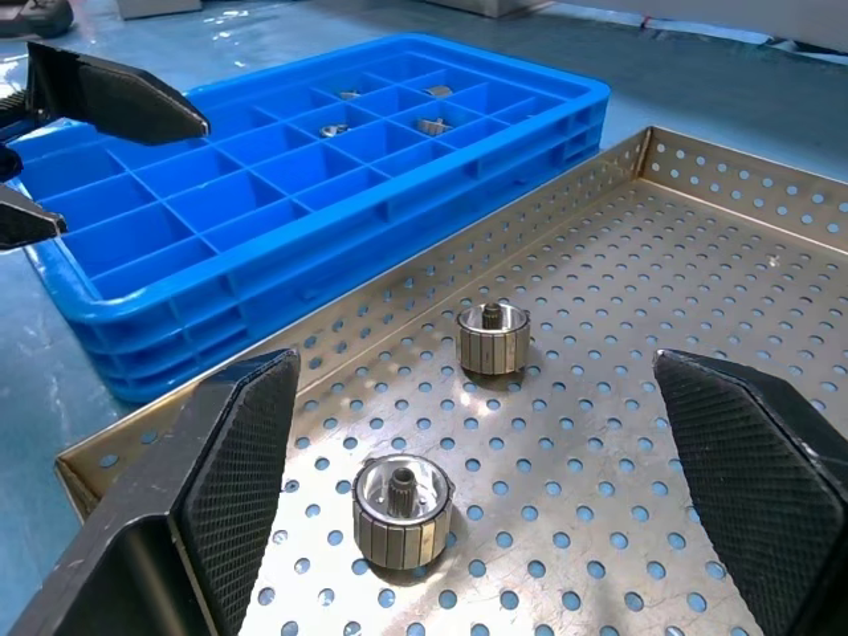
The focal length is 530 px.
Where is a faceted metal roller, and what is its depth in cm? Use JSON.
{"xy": [402, 490], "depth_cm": 17.4}
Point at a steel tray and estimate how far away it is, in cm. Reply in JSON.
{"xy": [679, 241], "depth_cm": 32.9}
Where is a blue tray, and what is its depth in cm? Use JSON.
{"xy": [202, 244], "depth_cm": 27.5}
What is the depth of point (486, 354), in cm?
23.5
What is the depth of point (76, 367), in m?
0.266
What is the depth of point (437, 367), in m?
0.256
